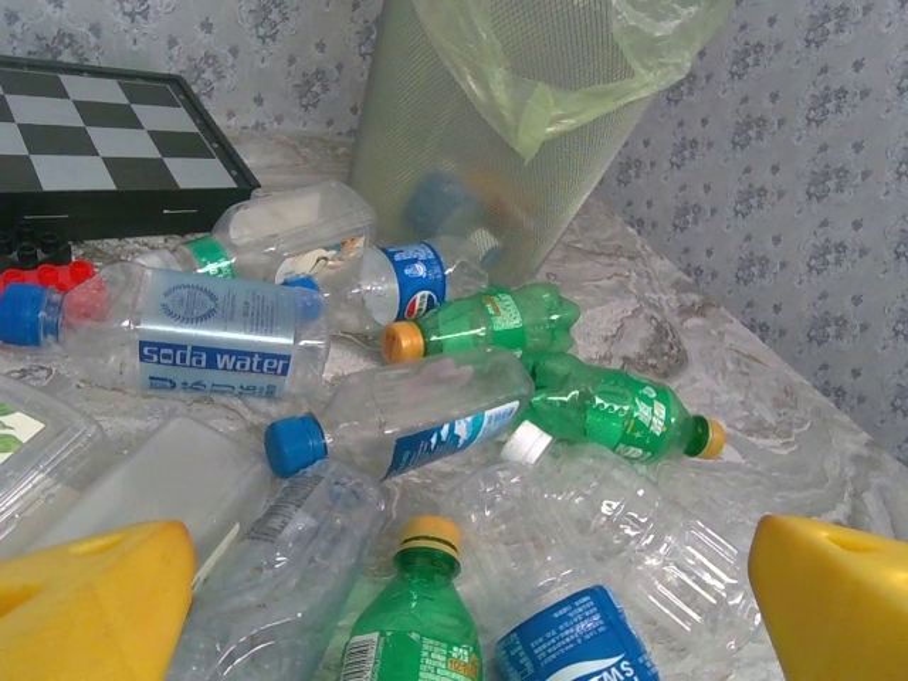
**Please state how far the green plastic bottle at (531, 318) has to travel left/right, up/down and forward/back, in directions relative to the camera, to get to the blue label at (417, 263). Answer in cm.**
left: 8.2 centimeters, up: 4.0 centimeters, back: 0.4 centimeters

**From the camera's perspective, does the white cap at (531, 440) sit right or left of the hand?**
right

**Should the green plastic bottle at (531, 318) go down or up in the frame in order to reach the white cap at (531, 440)?**
down

